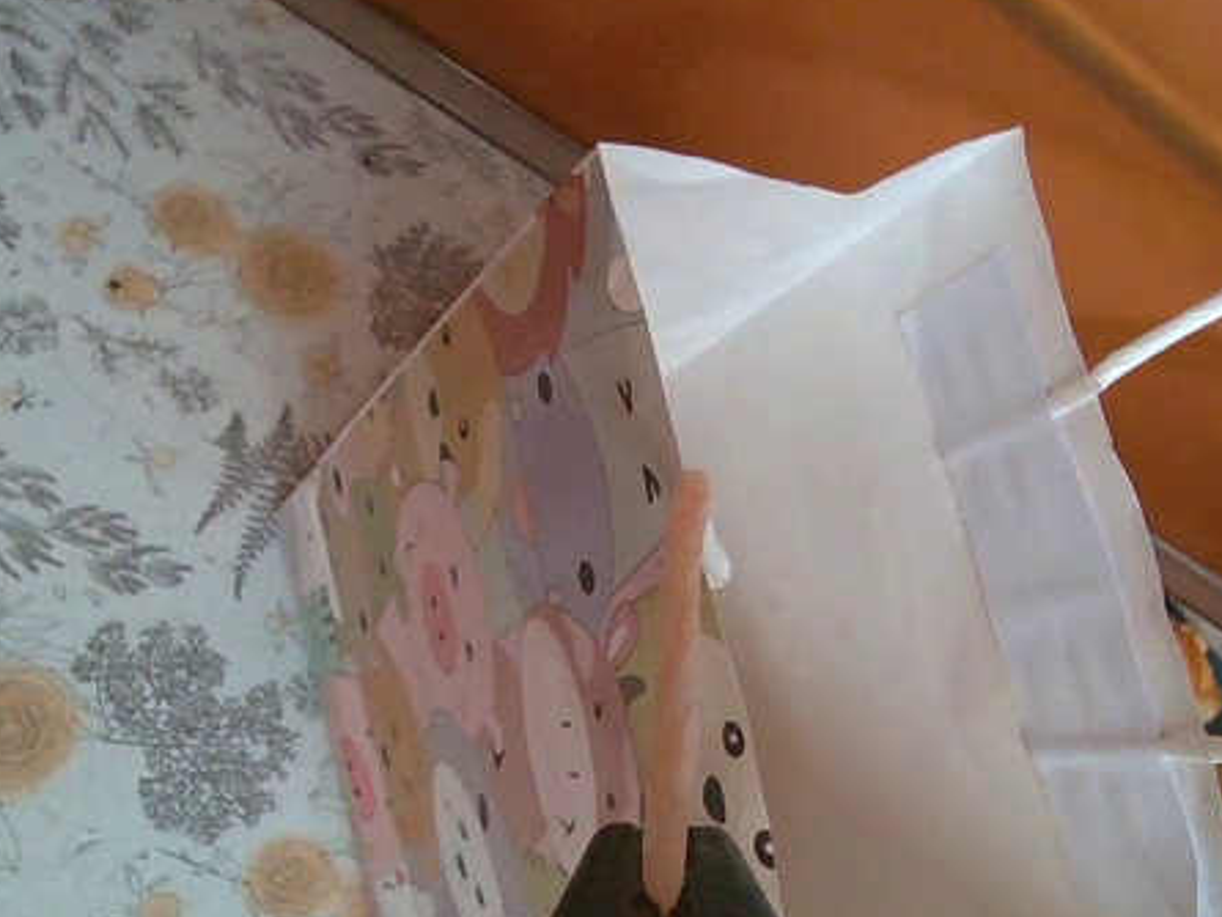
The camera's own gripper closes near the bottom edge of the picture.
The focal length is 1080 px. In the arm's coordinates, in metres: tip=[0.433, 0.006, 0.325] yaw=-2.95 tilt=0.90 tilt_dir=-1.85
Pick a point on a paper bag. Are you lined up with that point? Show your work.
Paper bag: pixel (913, 756)
Spot straight below the gripper: (187, 859)
Offset right in the picture ≈ 0.149 m
Offset up in the picture ≈ 0.025 m
Picture right, in the arm's axes = (cos(yaw), sin(yaw)) = (cos(-2.95), sin(-2.95)) = (-0.982, -0.190)
Picture up, in the arm's axes = (-sin(yaw), cos(yaw)) = (0.190, -0.982)
Move = offset right × picture right + offset up × picture up = 0.149 × (-0.982, -0.190) + 0.025 × (0.190, -0.982) = (-0.142, -0.053) m
Goal = tip + move = (0.433, 0.006) + (-0.142, -0.053) = (0.291, -0.047) m
Distance to move = √((-0.142)² + (-0.053)²) = 0.152 m
Lined up (within 0.02 m)? 0.152 ≥ 0.02, so no
